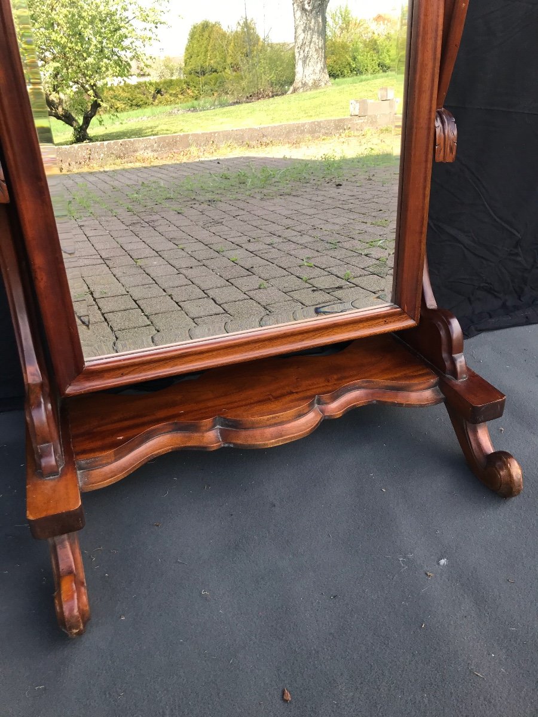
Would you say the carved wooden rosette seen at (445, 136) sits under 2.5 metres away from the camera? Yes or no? yes
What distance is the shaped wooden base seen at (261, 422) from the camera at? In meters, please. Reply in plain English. Depth: 1.39 metres.
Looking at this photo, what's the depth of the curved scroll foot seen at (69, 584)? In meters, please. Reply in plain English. Maybe 1.23 metres.
